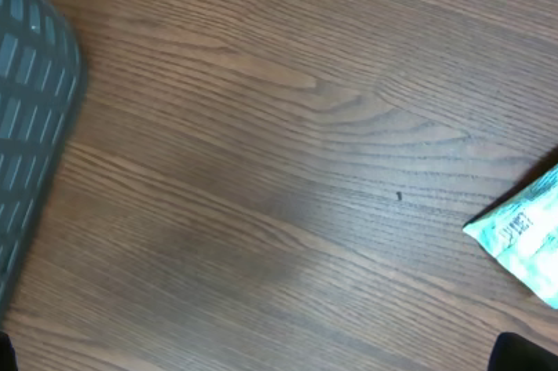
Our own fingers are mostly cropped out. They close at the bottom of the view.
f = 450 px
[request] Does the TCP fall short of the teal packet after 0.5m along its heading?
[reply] no
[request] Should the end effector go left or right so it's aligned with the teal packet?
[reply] right
